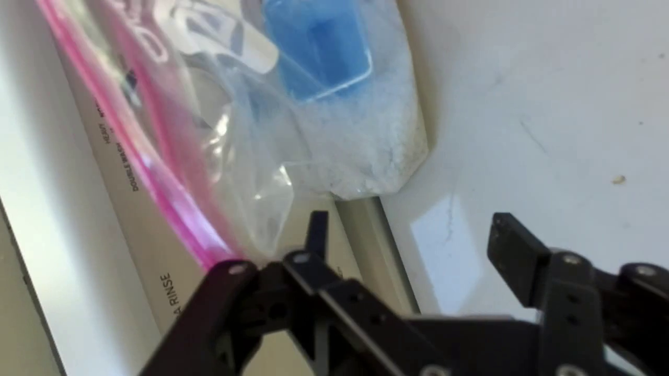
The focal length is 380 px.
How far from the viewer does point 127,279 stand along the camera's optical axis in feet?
0.757

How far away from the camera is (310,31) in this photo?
0.264m

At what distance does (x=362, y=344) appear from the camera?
80 mm

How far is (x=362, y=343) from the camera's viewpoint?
79 millimetres

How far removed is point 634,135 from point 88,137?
12.95 inches

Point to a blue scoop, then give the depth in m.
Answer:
(324, 51), 0.263 m

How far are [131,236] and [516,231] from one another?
0.222 m

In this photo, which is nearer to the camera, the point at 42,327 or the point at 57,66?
the point at 57,66

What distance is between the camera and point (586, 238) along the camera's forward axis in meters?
0.245

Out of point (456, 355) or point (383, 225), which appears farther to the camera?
point (383, 225)

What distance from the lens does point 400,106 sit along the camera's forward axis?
263mm

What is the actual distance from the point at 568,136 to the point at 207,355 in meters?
0.243

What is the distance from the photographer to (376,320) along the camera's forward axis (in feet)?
0.282

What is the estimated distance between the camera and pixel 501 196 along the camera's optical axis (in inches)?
10.48

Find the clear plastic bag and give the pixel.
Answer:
(245, 157)

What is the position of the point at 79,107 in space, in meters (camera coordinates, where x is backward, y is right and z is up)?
(-0.238, -0.160, 0.051)

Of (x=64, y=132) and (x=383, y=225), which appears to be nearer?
(x=64, y=132)

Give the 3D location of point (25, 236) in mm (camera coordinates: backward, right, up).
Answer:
(-238, -193, -29)

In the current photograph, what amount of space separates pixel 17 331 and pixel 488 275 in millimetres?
414
